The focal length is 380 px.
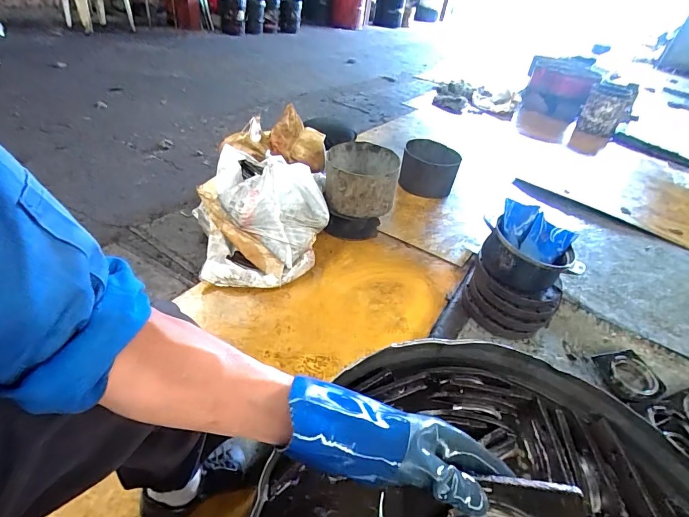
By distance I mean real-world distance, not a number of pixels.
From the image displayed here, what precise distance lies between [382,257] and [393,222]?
23.0 centimetres

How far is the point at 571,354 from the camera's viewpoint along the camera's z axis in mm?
1142

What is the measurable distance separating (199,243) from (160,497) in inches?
33.73

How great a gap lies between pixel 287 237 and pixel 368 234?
1.253 feet

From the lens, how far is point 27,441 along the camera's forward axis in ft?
1.12

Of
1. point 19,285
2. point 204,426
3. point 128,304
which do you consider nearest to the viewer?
point 19,285

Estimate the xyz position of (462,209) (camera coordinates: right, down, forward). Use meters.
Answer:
(0.569, -0.238, 1.835)

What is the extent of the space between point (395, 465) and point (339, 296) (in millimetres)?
913

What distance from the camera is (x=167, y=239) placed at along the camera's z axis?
53.87 inches

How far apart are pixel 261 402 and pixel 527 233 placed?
3.309ft

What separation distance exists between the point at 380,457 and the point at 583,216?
1.92 m

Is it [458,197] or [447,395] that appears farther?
[458,197]

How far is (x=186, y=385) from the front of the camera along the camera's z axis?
0.34 metres

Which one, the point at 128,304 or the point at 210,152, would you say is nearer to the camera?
the point at 128,304

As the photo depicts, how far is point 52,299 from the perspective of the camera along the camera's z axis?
26.8cm

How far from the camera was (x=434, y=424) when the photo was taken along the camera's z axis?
0.37 metres

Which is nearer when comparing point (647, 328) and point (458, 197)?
point (647, 328)

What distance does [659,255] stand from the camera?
5.474 ft

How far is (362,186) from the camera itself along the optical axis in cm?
137.0

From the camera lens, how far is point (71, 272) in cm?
27.8

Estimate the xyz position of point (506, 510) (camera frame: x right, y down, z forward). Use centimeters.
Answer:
(14.3, 22.2, 33.5)

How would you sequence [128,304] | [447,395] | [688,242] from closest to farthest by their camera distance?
[128,304]
[447,395]
[688,242]

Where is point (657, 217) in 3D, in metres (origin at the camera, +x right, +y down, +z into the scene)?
(1.592, -0.206, 1.929)
